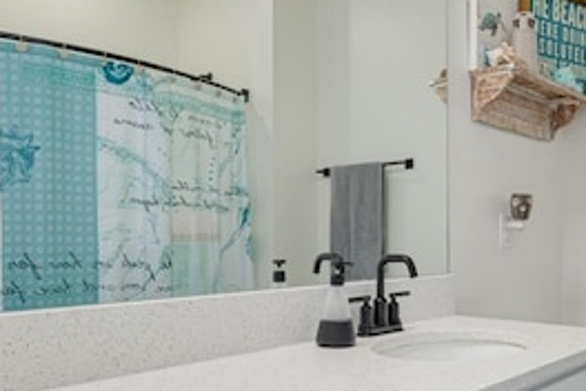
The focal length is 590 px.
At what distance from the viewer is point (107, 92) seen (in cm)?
121

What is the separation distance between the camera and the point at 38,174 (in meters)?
1.13

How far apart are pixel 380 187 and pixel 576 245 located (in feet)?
3.54

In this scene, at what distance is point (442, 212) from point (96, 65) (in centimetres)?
104

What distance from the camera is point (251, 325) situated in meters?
1.32

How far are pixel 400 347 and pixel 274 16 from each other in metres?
0.84

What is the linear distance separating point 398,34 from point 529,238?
3.09ft

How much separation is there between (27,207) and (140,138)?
0.24 metres

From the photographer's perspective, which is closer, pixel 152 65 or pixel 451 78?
pixel 152 65

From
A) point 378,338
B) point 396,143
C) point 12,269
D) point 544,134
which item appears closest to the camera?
point 12,269

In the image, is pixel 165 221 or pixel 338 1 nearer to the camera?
pixel 165 221

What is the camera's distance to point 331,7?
5.25 ft

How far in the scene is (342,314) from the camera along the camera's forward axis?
1349 mm

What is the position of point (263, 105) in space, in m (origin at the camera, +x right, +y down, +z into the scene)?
(-0.05, -0.20, 1.43)

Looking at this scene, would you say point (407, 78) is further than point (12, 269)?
Yes

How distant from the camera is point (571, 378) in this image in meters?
1.13

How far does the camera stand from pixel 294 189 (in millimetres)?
1469

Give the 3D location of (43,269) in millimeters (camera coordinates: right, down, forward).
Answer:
(-400, 132, 1117)

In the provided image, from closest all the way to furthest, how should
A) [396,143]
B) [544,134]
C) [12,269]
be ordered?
[12,269] < [396,143] < [544,134]

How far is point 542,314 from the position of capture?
2137 mm

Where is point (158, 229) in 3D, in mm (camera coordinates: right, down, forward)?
(-246, 73, 1254)

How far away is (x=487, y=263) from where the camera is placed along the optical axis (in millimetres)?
1935

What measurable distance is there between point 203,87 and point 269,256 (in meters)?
0.39
